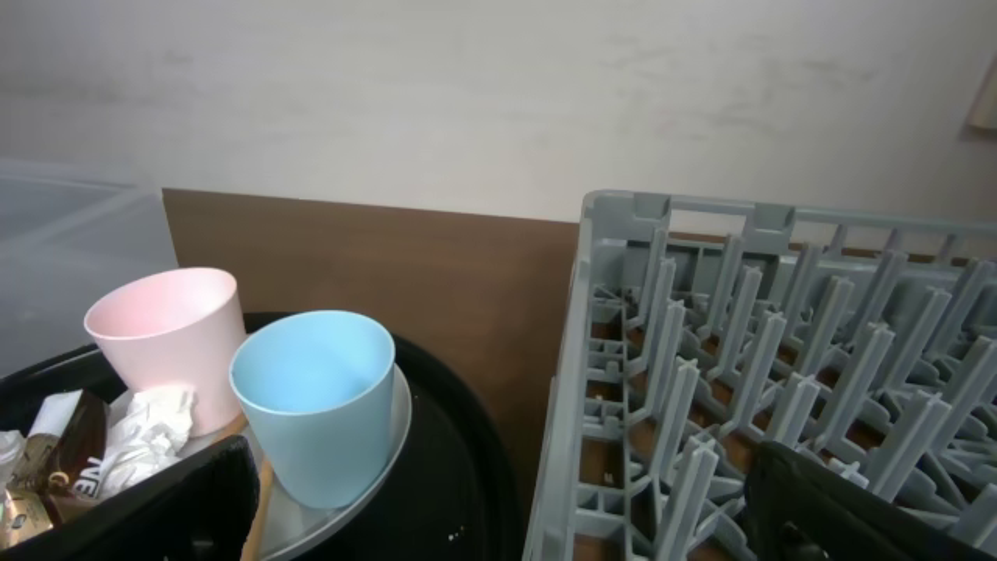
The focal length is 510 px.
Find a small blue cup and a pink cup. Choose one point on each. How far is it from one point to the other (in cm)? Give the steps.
Small blue cup: at (313, 365), depth ≈ 27.8 cm
Pink cup: at (164, 351), depth ≈ 26.4 cm
Gap across the image ≈ 7.5 cm
Depth gap = 27.8 - 26.4 = 1.4 cm
Straight-line distance = √(gap across the image² + depth gap²) = √(7.5² + 1.4²) = 7.6 cm
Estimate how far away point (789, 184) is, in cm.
55.8
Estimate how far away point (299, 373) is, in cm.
27.5
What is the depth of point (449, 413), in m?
0.324
